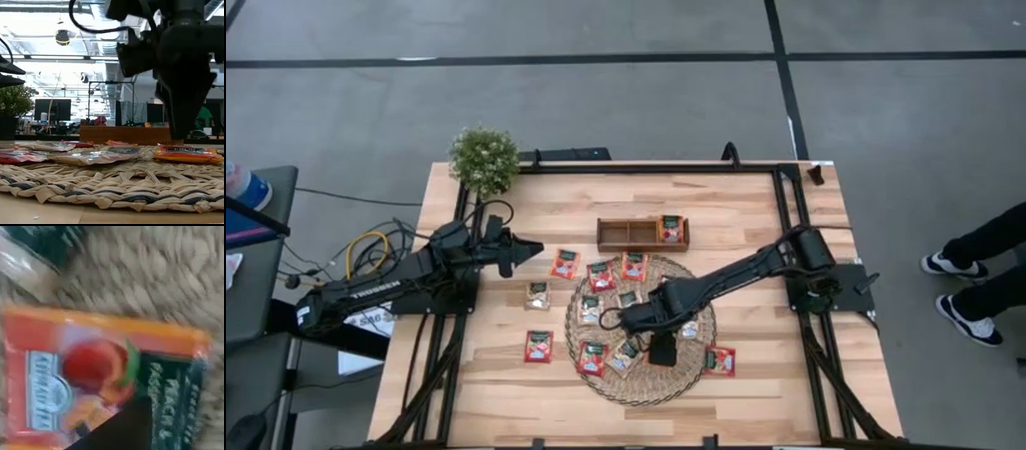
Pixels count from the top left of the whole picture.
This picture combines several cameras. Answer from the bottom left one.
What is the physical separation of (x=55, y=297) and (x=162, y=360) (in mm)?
44

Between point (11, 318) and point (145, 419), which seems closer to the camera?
point (145, 419)

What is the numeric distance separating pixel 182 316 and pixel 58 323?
0.046 metres

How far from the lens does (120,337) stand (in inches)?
4.80

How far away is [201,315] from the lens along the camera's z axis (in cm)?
11.5

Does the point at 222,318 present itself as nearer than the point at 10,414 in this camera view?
Yes

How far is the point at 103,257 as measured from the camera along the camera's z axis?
0.390ft

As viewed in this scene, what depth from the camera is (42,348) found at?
13.3cm

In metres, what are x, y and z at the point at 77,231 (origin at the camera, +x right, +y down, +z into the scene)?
(-0.011, -0.035, 0.116)

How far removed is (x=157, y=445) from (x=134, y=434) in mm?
51

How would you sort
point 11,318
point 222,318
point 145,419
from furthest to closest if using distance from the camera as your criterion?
1. point 11,318
2. point 222,318
3. point 145,419

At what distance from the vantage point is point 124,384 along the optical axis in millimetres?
125

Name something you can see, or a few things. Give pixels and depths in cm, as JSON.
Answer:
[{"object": "orange tea sachet", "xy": [104, 396], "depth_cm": 12.9}]

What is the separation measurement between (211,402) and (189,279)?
0.047 metres

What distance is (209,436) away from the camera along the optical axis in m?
0.125

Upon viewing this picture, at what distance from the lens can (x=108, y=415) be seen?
13.1cm

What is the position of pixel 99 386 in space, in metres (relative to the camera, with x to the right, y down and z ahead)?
(-0.004, 0.018, 0.128)

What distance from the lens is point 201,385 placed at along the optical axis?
0.118 meters
